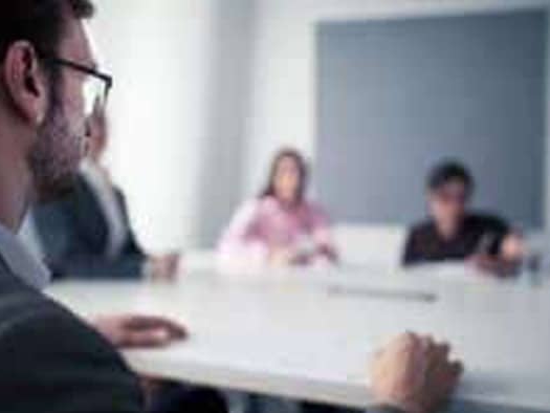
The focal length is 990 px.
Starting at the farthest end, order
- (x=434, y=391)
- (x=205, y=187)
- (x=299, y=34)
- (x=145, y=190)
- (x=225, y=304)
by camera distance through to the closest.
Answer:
(x=299, y=34) → (x=205, y=187) → (x=145, y=190) → (x=225, y=304) → (x=434, y=391)

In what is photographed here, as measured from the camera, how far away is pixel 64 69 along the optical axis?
0.77 m

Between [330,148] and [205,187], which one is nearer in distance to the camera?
[205,187]

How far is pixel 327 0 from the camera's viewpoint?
11.6ft

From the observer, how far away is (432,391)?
1087 mm

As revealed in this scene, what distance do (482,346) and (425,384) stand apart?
1.16 feet

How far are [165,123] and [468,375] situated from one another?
1.36 metres

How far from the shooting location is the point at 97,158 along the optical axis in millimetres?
2101

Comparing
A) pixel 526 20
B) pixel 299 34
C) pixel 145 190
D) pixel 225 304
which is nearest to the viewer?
pixel 225 304

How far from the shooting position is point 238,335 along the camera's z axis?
1.46m

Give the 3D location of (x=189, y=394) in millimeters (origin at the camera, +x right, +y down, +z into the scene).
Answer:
(-111, 243, 1274)

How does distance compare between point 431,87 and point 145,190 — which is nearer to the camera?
point 145,190

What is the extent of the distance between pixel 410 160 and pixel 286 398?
2863 mm

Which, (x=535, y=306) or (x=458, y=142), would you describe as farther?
(x=458, y=142)

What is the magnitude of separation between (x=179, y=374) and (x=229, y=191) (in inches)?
73.6

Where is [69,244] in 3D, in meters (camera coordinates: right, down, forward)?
(-0.44, 0.08, 2.13)

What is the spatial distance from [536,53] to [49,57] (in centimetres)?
336

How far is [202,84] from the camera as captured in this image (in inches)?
103

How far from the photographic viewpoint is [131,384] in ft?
2.02

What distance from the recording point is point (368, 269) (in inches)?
116

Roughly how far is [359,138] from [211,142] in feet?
4.60

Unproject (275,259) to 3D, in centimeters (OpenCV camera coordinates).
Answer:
(0, 16, 297)

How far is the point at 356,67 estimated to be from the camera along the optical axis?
402cm
